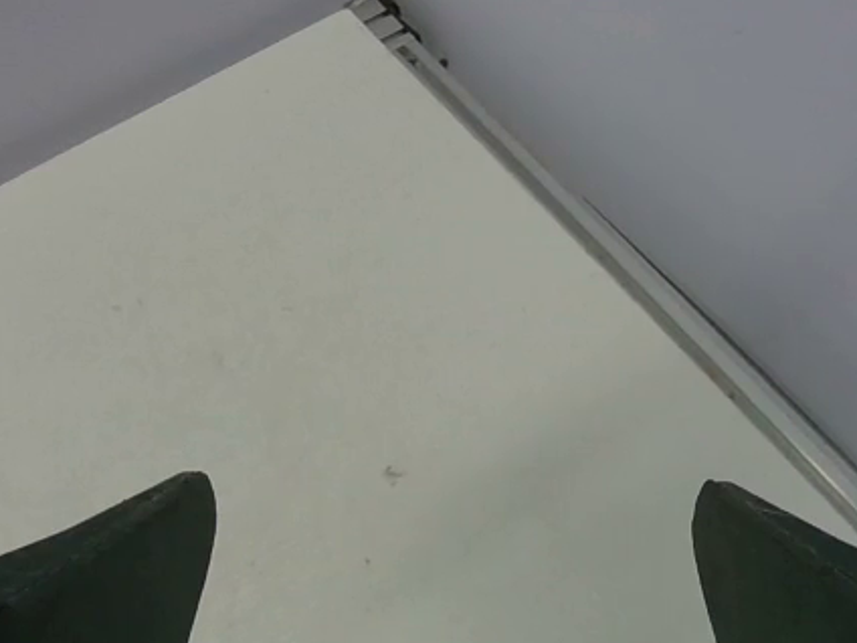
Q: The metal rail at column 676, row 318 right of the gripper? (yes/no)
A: yes
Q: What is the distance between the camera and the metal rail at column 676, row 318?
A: approx. 48.3 cm
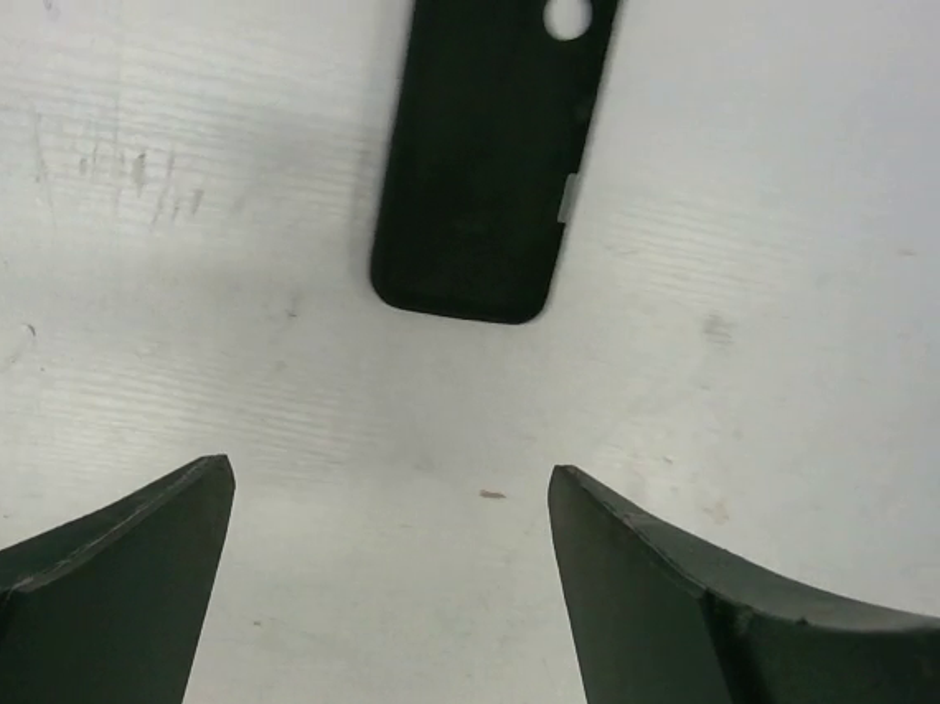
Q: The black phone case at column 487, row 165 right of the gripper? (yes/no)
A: yes
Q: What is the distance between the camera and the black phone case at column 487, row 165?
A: approx. 25.3 cm
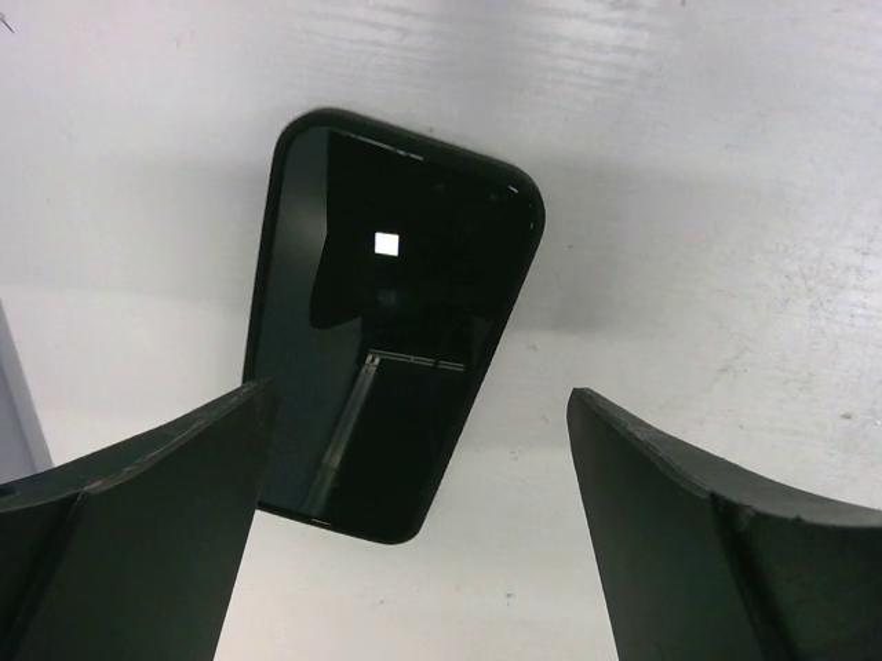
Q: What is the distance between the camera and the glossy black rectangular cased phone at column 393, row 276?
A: approx. 16.2 cm
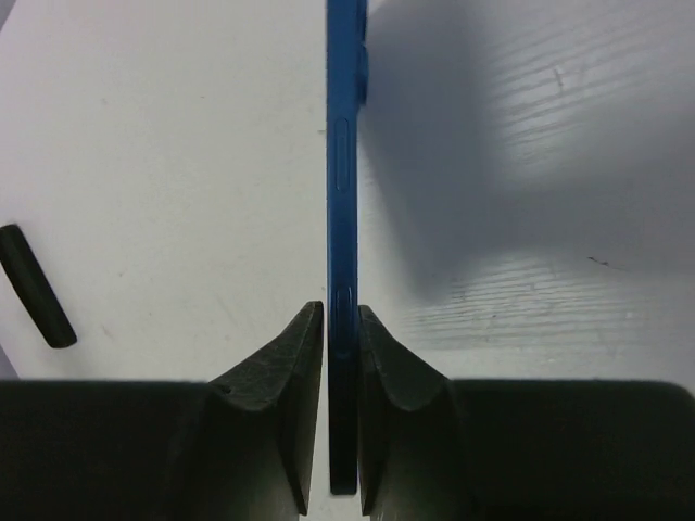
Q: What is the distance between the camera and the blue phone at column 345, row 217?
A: approx. 10.3 cm
